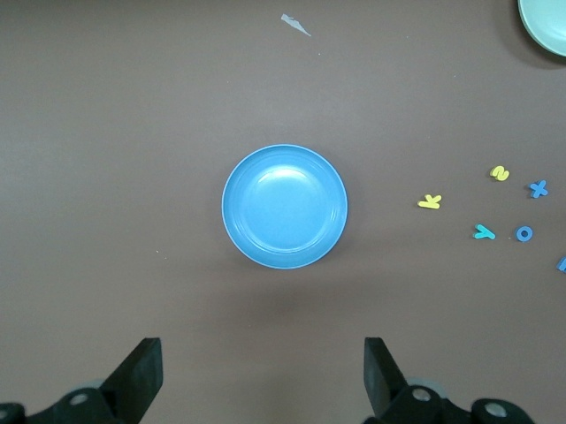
how far left or right do the fingers have to go to be in line with the blue plate located at column 285, row 206
Measure in cm. 0.9 centimeters right.
What's the distance to the blue plate located at column 285, row 206 from the camera position? Measure in cm. 55.5 centimeters.
Which way in the onboard image, up or down, gets the tool pointing at the blue plate located at column 285, row 206? Up.
